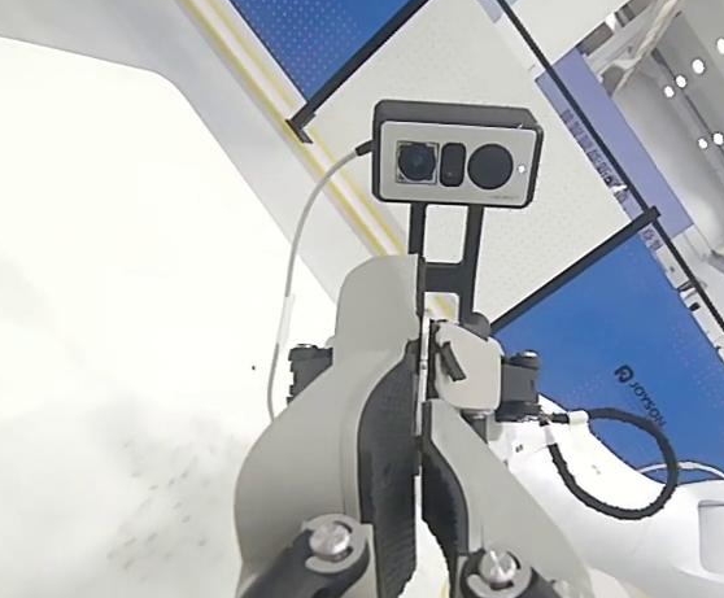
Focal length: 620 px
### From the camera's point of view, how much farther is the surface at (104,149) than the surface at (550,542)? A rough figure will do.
0.5 m.

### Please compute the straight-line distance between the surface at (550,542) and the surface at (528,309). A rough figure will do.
3.2 m.

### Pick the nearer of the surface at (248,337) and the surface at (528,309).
The surface at (248,337).

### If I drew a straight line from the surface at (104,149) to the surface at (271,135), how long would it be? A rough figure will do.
2.5 m.

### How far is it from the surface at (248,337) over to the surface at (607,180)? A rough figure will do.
2.8 m.

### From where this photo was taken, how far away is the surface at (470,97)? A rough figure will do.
3.0 m.

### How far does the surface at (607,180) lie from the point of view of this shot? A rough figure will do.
2.9 m.

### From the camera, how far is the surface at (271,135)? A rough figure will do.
3.0 m.

